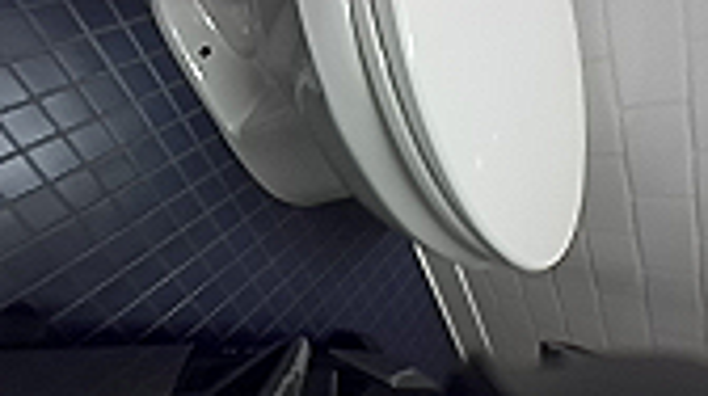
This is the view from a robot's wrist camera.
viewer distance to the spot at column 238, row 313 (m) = 0.688
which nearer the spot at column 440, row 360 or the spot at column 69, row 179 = spot at column 69, row 179
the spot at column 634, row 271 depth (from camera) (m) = 0.703
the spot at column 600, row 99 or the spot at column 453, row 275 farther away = spot at column 453, row 275
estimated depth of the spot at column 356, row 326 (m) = 0.878
